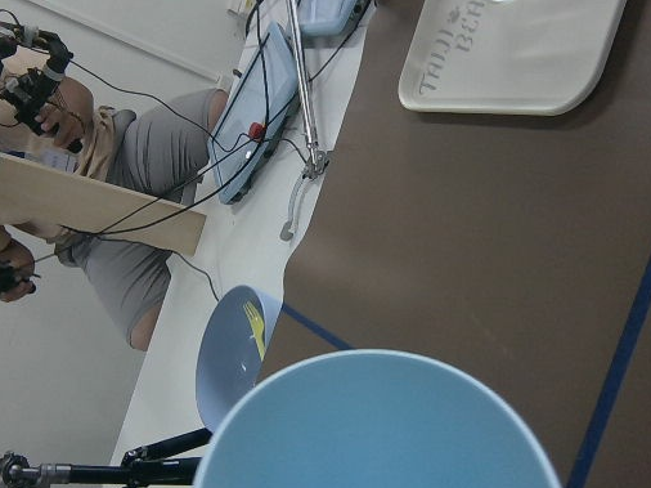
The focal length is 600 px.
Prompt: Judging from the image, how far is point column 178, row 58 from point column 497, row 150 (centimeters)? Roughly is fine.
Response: 217

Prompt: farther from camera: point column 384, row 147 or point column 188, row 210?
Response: point column 188, row 210

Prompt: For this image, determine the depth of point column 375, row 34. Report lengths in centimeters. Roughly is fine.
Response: 66

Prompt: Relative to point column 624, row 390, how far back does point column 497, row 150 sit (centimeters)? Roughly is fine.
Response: 13

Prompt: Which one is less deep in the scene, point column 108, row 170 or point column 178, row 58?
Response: point column 108, row 170

